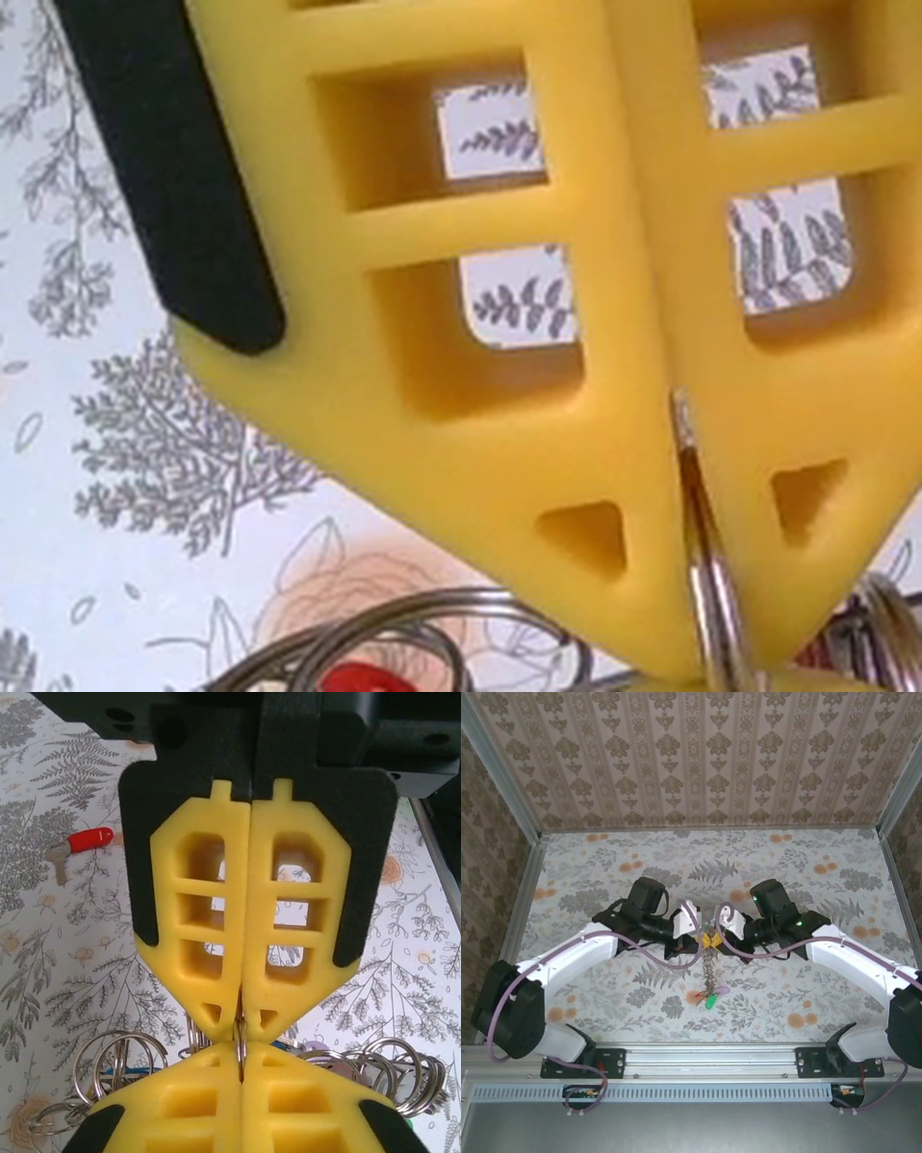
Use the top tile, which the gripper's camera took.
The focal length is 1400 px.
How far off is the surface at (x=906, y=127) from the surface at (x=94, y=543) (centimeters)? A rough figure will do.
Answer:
The distance is about 24 centimeters.
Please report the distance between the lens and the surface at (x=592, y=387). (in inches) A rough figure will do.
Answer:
It's about 3 inches away.
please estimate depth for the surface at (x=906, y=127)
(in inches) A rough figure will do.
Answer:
Approximately 3 inches.
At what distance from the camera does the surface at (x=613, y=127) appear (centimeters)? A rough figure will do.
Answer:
About 7 centimeters from the camera.
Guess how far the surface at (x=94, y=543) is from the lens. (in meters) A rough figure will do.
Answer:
I'd estimate 0.29 meters.
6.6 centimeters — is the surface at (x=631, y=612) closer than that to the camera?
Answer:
No.
